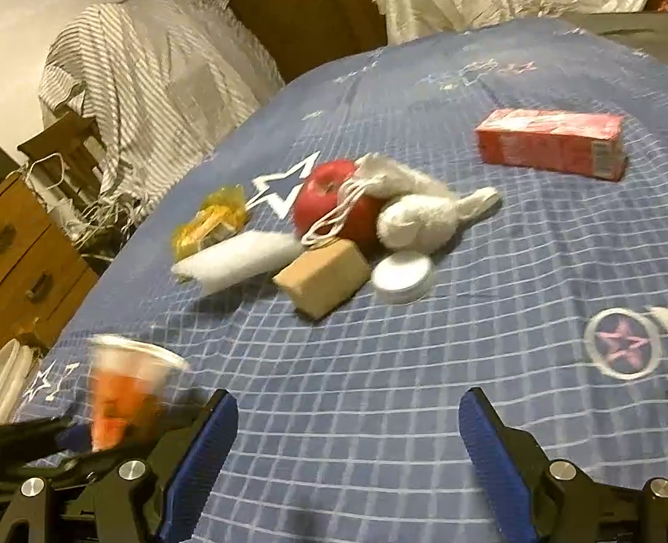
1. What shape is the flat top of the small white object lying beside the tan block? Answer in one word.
Round
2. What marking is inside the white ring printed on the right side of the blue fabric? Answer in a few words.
a pink star
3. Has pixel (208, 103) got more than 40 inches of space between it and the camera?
Yes.
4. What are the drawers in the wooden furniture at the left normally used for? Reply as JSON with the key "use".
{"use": "storing things"}
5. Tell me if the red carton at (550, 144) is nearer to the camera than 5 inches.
No.
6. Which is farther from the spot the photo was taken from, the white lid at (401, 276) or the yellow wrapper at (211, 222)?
The yellow wrapper.
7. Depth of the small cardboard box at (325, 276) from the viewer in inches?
8.7 inches.
